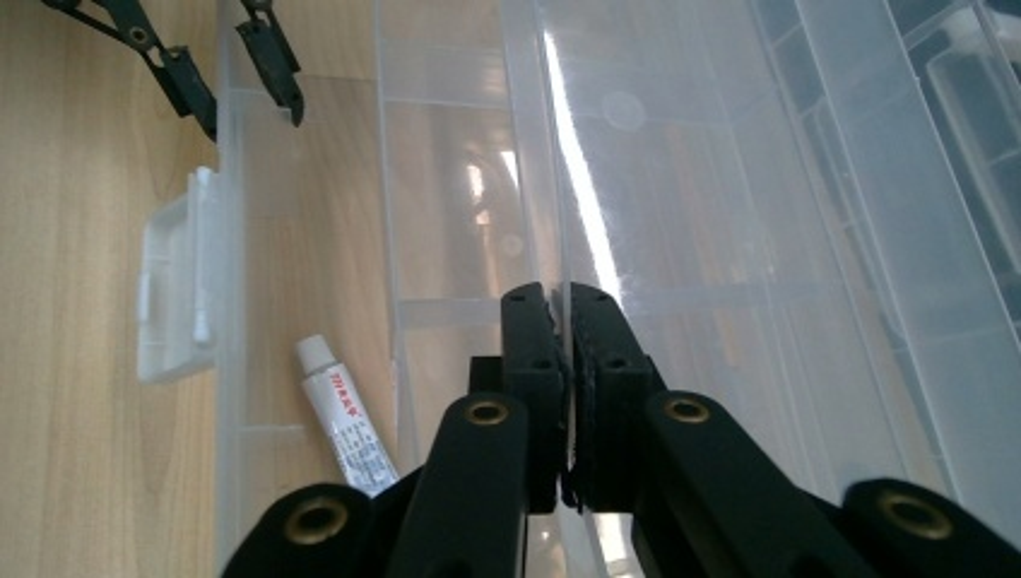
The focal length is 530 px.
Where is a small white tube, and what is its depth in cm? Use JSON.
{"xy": [369, 475], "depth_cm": 23.6}
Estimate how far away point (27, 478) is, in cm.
21.4
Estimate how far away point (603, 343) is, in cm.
8.5
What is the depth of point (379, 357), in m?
0.273
